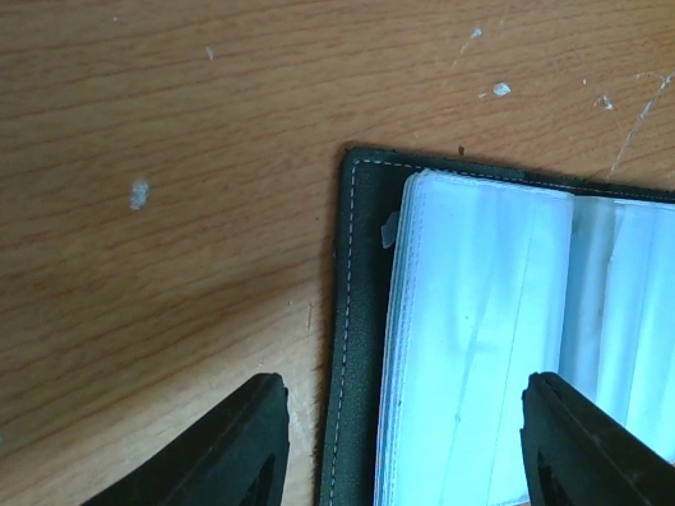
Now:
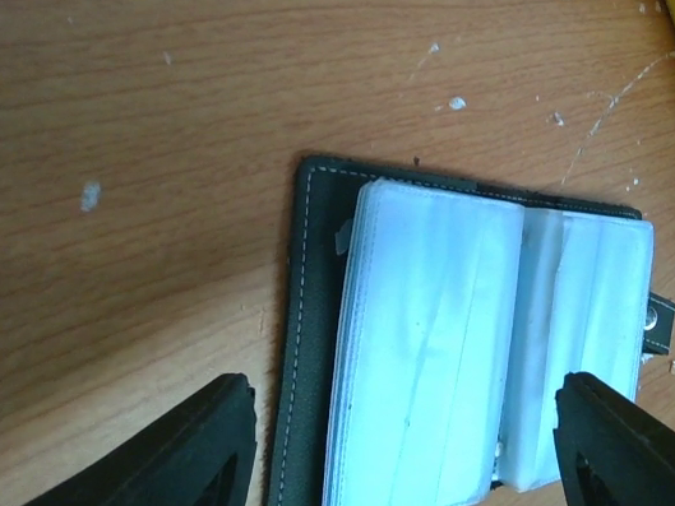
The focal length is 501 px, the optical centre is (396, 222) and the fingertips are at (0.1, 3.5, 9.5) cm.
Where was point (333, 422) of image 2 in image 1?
[383, 419]
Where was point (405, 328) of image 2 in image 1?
[454, 322]
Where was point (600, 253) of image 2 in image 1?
[654, 241]
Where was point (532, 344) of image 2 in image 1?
[585, 337]
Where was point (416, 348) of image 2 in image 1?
[465, 342]
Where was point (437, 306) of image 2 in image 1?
[486, 299]
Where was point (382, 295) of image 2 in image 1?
[430, 289]
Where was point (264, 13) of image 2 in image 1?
[304, 3]
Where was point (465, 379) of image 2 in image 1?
[515, 373]
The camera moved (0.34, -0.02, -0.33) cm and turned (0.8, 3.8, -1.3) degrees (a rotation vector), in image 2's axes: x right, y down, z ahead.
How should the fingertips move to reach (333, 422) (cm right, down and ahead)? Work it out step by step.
Match in image 1: (383, 419)
Lens distortion: small
Without the rotation = (383, 419) rotated by (-0.8, -3.8, 1.3) degrees = (345, 427)
Shift in x = 345 - 333 = 12 px
Pixels from centre = 345 - 396 = -51 px
Depth = (focal length × move right - pixels from centre × move ahead) / shift = (501 × 0.34 - (-51) × (-0.33)) / 12 = (170.34 - 16.83) / 12 = 153.51 / 12 = 12.8 cm
Right of the camera = (x - centre x) × depth / focal length = (333 - 396) × 12.8 / 501 = -1.6 cm
Down from the camera = (y - centre y) × depth / focal length = (422 - 222) × 12.8 / 501 = 5.1 cm
From the fingertips = (right, down, depth) - fingertips = (-1.6, 5.1, 12.8) - (0.1, 3.5, 9.5) = (-1.7, 1.6, 3.3) cm
If I closed now, would that point be between the fingertips? no
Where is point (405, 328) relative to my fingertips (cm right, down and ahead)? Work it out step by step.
Match in image 1: (454, 322)
Lens distortion: small
Without the rotation = (454, 322) rotated by (-0.8, -3.8, 1.3) degrees = (418, 330)
Shift in x = 418 - 405 = 13 px
Pixels from centre = 418 - 396 = 22 px
Depth = (focal length × move right - pixels from centre × move ahead) / shift = (501 × 0.34 - 22 × (-0.33)) / 13 = (170.34 - (-7.26)) / 13 = 177.6 / 13 = 13.7 cm
Right of the camera = (x - centre x) × depth / focal length = (405 - 396) × 13.7 / 501 = 0.2 cm
Down from the camera = (y - centre y) × depth / focal length = (328 - 222) × 13.7 / 501 = 2.9 cm
From the fingertips = (right, down, depth) - fingertips = (0.2, 2.9, 13.7) - (0.1, 3.5, 9.5) = (0.1, -0.6, 4.2) cm
If I closed now, would that point be between the fingertips? no
